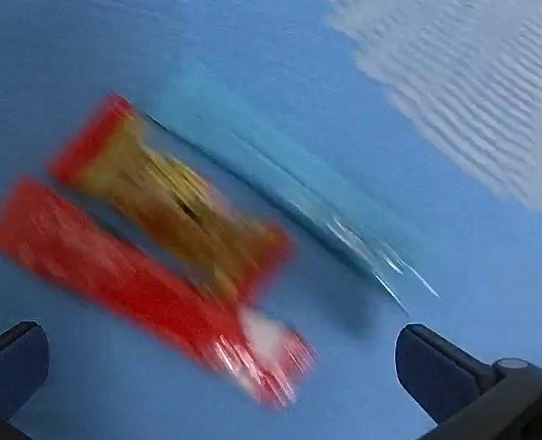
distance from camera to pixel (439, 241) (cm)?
18
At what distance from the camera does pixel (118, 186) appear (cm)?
16
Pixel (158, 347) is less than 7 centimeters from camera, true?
No.
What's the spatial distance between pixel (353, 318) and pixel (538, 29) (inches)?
6
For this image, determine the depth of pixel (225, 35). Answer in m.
0.17
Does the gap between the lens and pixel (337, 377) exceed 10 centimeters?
Yes.
